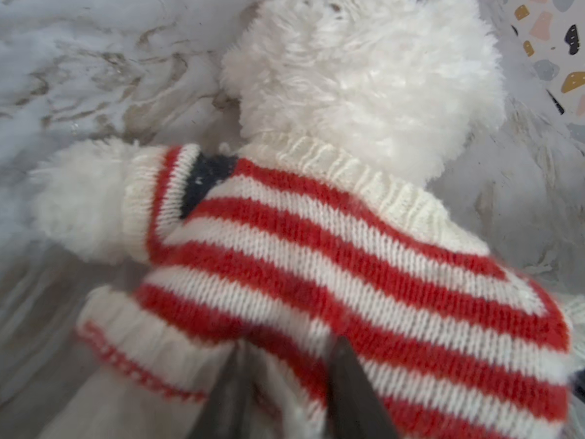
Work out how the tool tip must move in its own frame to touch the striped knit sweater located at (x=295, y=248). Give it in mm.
Right by 2 mm; up by 24 mm; forward by 18 mm.

